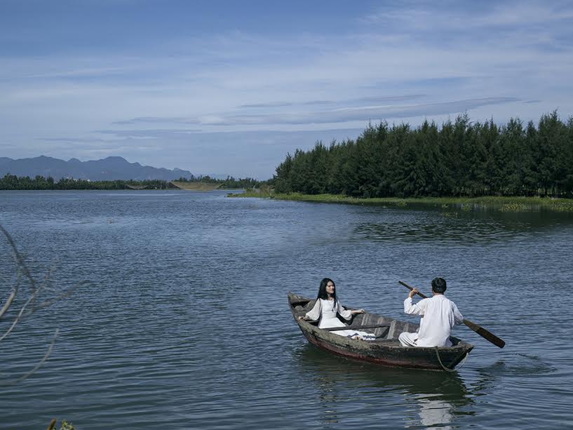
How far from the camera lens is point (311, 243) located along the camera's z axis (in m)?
42.6

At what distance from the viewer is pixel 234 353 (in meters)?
15.8

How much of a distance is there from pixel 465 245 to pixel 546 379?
26626mm

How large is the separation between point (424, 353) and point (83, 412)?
704 centimetres

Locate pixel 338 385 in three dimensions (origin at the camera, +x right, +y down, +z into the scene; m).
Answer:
(1.10, 3.62, 13.67)

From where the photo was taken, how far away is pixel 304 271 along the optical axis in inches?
1186

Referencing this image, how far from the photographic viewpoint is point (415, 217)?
213 feet

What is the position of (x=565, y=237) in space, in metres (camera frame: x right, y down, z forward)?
(18.66, 1.51, 43.49)

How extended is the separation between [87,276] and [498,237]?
1124 inches

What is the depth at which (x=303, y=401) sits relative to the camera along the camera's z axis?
12.6 meters

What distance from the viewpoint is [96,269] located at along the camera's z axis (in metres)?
29.6

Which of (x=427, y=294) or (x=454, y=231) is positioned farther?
(x=454, y=231)

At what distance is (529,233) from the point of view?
46906 millimetres

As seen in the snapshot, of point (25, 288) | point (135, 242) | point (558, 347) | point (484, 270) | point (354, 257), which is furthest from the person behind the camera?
point (135, 242)

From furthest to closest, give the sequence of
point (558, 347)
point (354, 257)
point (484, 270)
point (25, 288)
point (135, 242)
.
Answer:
point (135, 242)
point (354, 257)
point (484, 270)
point (25, 288)
point (558, 347)

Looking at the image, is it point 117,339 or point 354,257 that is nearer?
point 117,339

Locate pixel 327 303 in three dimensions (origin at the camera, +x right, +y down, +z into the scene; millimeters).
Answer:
(1043, 2271, 16531)

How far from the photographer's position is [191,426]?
11188 millimetres

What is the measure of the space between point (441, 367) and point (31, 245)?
109ft

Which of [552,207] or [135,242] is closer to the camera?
[135,242]

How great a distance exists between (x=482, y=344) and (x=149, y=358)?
27.6 ft

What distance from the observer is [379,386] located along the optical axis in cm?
1353

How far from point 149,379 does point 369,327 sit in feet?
18.6
